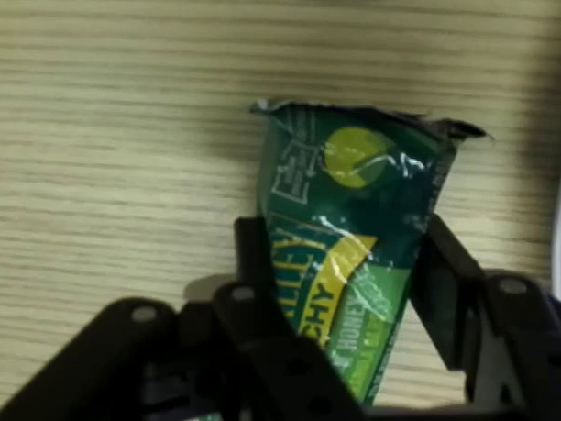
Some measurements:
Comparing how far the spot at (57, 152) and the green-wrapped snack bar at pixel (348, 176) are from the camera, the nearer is the green-wrapped snack bar at pixel (348, 176).
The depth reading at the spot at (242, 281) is 5.2 inches.
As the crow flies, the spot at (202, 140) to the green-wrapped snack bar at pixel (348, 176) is 2.0 inches.
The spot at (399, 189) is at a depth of 6.2 inches.
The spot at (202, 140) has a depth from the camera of 7.4 inches.
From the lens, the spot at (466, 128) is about 6.5 inches away.
